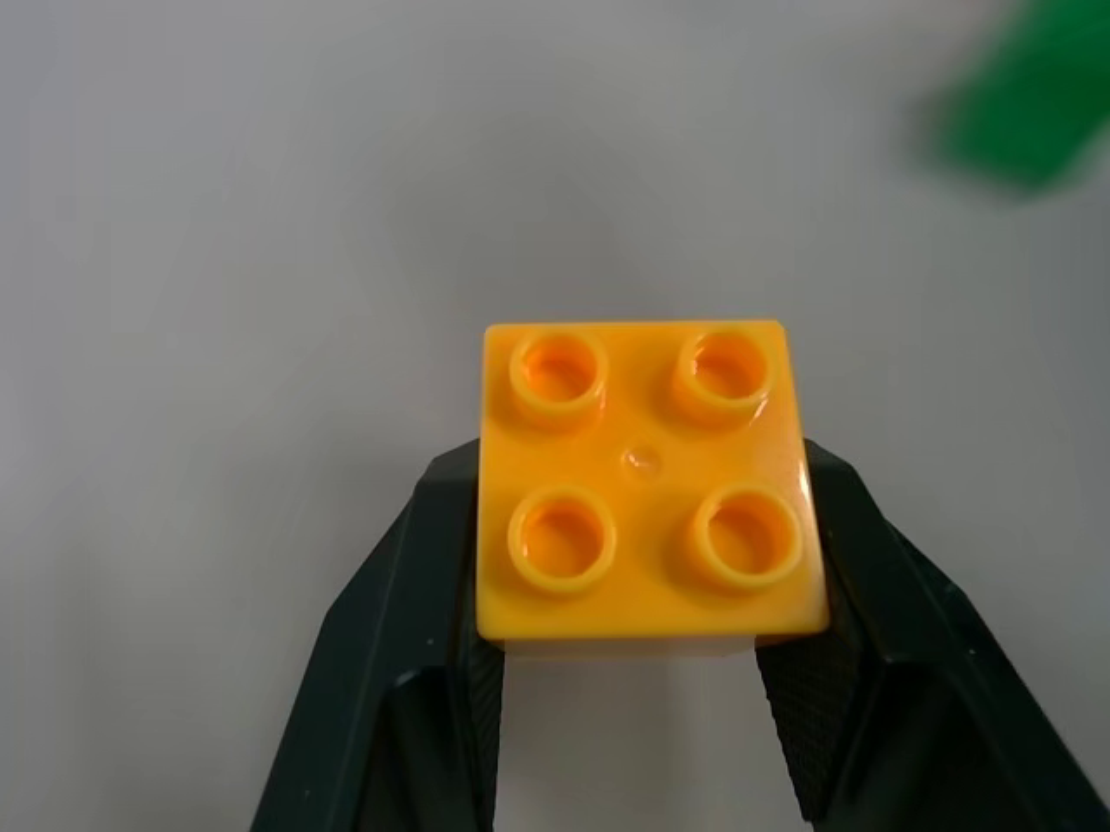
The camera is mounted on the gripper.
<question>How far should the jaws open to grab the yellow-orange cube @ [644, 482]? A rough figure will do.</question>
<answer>34 millimetres</answer>
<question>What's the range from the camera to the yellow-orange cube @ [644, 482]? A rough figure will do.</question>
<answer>71 millimetres</answer>
